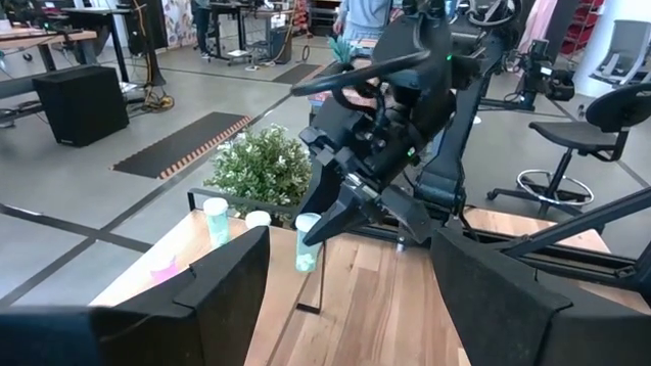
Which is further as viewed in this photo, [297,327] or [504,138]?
[504,138]

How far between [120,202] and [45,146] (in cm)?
135.5

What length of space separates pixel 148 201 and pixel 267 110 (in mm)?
1974

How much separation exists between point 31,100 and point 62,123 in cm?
70.7

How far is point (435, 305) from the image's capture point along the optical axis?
0.528 metres

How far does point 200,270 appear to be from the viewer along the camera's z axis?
0.238ft

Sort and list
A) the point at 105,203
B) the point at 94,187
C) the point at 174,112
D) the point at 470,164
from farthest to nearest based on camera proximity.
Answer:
1. the point at 174,112
2. the point at 470,164
3. the point at 94,187
4. the point at 105,203

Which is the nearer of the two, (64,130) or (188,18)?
(64,130)

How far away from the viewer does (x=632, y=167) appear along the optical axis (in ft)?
8.922

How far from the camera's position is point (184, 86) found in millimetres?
4662

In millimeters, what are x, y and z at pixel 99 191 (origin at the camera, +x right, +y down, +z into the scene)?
(-1612, 62, 2351)

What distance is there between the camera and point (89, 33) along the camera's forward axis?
3.280 meters

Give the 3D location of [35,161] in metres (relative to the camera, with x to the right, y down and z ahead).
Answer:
(-2.371, -0.179, 2.691)

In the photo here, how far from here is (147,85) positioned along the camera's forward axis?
4.160 meters

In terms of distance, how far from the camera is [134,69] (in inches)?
174.39

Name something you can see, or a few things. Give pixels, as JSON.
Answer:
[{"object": "office chair", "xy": [591, 132]}]

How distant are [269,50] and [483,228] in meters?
5.580

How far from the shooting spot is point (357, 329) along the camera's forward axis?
48.4 cm
